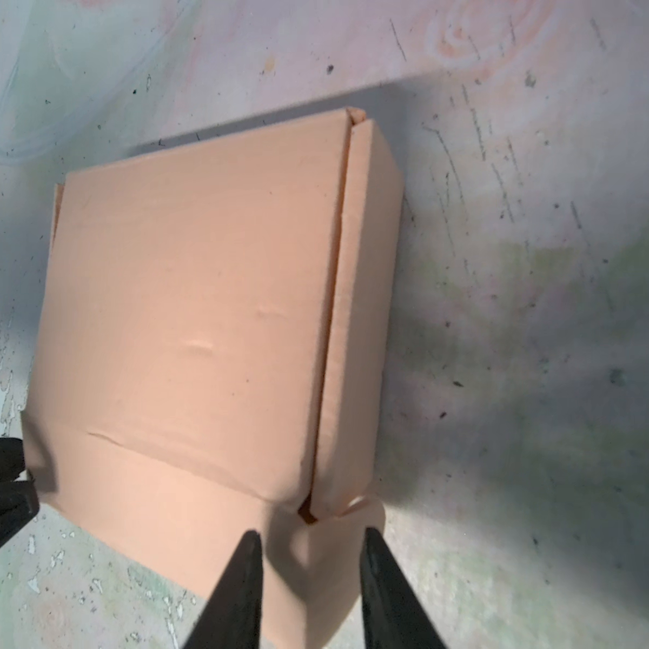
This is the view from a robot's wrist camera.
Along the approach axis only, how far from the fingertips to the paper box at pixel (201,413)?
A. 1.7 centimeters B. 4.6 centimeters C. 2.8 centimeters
C.
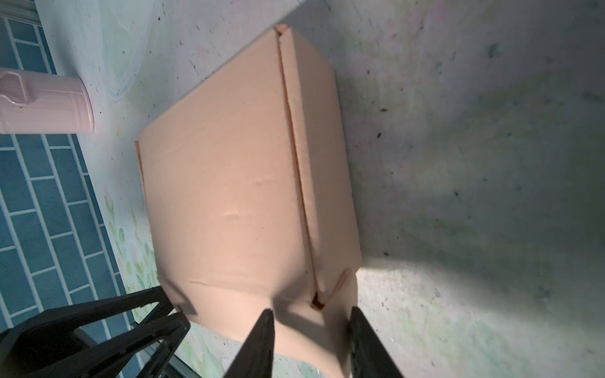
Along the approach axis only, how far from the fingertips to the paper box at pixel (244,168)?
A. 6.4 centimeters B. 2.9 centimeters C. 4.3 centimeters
B.
